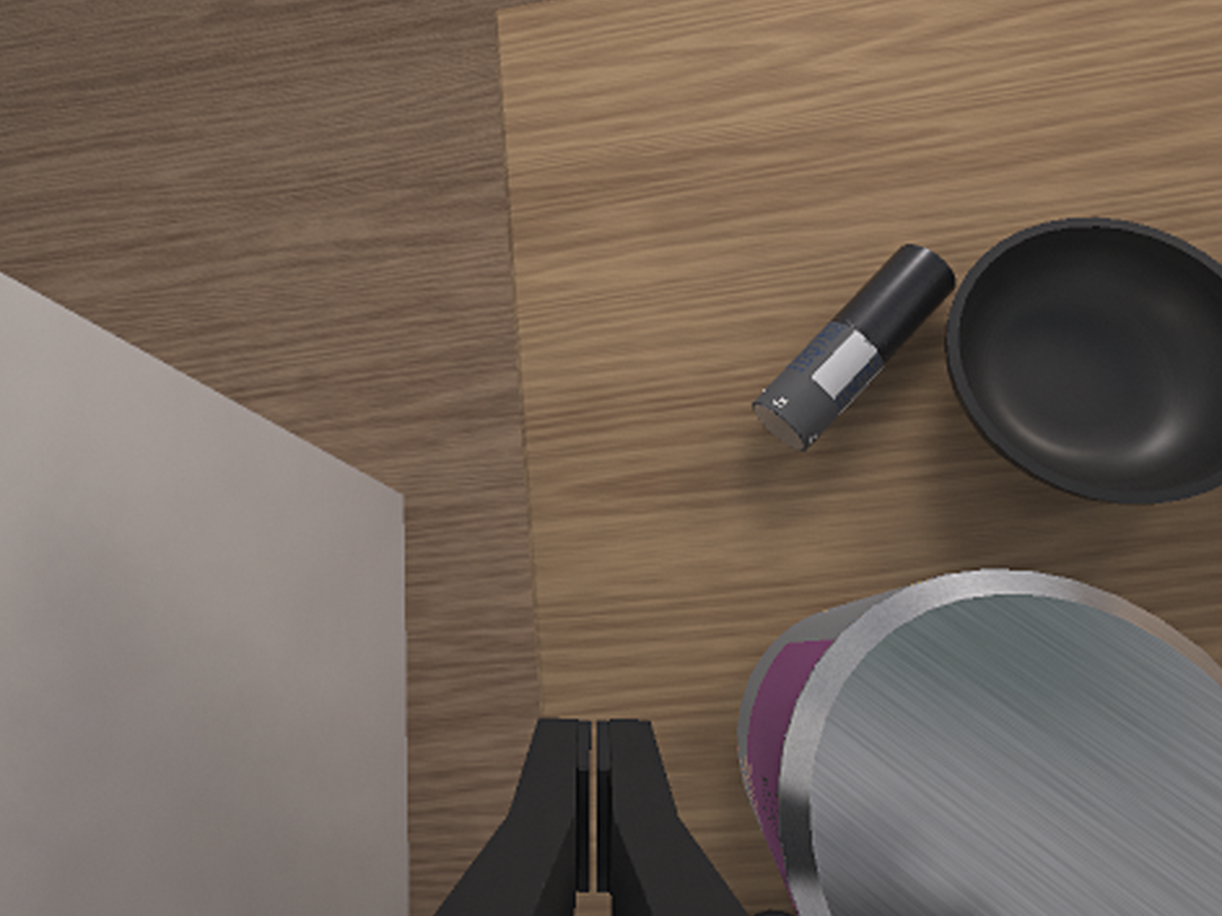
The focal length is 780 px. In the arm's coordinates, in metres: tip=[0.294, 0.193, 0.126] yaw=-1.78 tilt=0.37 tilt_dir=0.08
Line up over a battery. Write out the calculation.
Battery: pixel (854, 346)
Where the gripper would land: (627, 729)
Error right in the image ≈ 0.069 m
Error up in the image ≈ 0.106 m
Image right, in the arm's axes = (cos(yaw), sin(yaw)) = (cos(-1.78), sin(-1.78)) = (-0.208, -0.978)
Image up, in the arm's axes = (-sin(yaw), cos(yaw)) = (0.978, -0.208)
Move = error right · image right + error up · image up = 0.069 · (-0.208, -0.978) + 0.106 · (0.978, -0.208) = (0.089, -0.090) m
Goal = tip + move = (0.294, 0.193) + (0.089, -0.090) = (0.383, 0.103) m
Distance to move = √(0.089² + (-0.090)²) = 0.127 m
Lined up before the move (within 0.02 m)? 0.127 ≥ 0.02, so no
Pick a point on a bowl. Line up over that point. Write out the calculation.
Bowl: pixel (1114, 361)
Where the gripper would land: (627, 729)
Error right in the image ≈ 0.146 m
Error up in the image ≈ 0.105 m
Image right, in the arm's axes = (cos(yaw), sin(yaw)) = (cos(-1.78), sin(-1.78)) = (-0.208, -0.978)
Image up, in the arm's axes = (-sin(yaw), cos(yaw)) = (0.978, -0.208)
Move = error right · image right + error up · image up = 0.146 · (-0.208, -0.978) + 0.105 · (0.978, -0.208) = (0.072, -0.165) m
Goal = tip + move = (0.294, 0.193) + (0.072, -0.165) = (0.366, 0.028) m
Distance to move = √(0.072² + (-0.165)²) = 0.180 m
Lined up before the move (within 0.02 m)? 0.180 ≥ 0.02, so no
